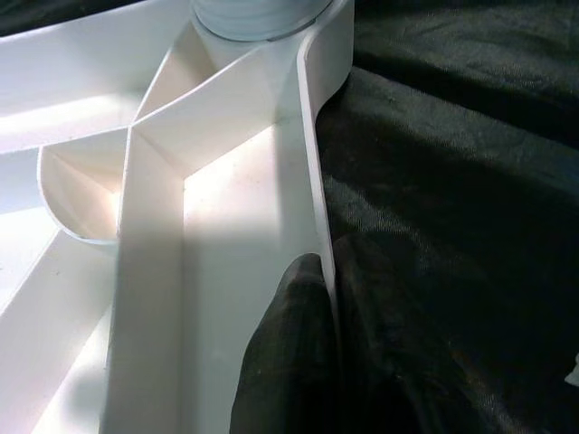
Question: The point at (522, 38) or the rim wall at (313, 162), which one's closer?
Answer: The rim wall at (313, 162)

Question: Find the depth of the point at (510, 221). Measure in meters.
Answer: 0.115 m

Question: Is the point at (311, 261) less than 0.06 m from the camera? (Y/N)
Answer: N

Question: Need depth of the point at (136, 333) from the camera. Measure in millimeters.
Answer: 107 mm

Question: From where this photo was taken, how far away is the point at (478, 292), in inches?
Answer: 4.3 in

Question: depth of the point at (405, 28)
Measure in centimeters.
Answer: 14.5 cm

